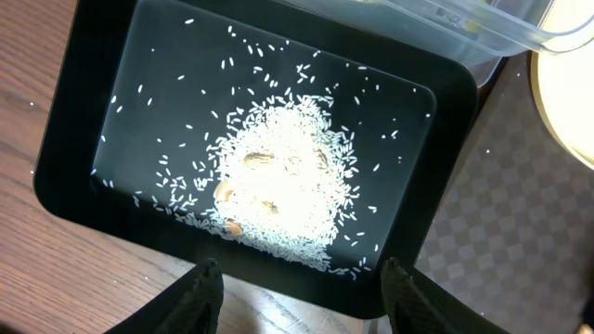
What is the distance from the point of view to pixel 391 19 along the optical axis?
0.174 metres

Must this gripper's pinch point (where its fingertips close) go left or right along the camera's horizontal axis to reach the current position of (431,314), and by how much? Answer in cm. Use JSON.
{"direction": "right", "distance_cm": 2.8}

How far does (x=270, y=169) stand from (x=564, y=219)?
24.0 centimetres

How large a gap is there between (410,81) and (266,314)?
0.224 m

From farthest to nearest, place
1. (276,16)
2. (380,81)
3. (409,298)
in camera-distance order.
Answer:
(380,81) → (276,16) → (409,298)

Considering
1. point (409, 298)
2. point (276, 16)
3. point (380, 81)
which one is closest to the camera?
point (409, 298)

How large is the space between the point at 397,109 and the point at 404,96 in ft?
0.036

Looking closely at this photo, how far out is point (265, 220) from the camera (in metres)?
0.242

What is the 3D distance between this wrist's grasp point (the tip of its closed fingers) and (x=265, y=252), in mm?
157

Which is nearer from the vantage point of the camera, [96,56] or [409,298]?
[409,298]

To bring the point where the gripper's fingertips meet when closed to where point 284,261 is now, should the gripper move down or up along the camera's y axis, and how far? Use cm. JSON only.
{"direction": "down", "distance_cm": 4.2}

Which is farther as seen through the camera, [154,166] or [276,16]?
[154,166]

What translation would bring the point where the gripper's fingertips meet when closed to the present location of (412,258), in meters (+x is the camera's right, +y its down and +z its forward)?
(0.080, 0.030, 0.115)

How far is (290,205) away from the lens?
0.240m

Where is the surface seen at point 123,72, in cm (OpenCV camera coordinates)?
(-13.9, -7.5, 23.7)

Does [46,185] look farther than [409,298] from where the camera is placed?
Yes

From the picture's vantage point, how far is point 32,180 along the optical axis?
250 millimetres

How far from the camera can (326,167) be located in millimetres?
237

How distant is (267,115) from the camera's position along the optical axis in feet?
0.772

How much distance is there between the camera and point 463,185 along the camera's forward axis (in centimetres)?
23.9

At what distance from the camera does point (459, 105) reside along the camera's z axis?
20.8 centimetres

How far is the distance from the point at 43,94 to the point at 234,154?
165mm

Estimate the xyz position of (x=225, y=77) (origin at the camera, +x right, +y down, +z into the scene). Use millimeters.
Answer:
(-58, -70, 234)

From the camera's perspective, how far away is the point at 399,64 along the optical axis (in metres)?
0.217

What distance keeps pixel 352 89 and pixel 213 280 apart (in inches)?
7.20

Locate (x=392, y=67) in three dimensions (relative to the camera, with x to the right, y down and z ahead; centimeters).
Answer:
(6.9, -7.5, 22.3)

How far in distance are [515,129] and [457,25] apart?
0.130 m
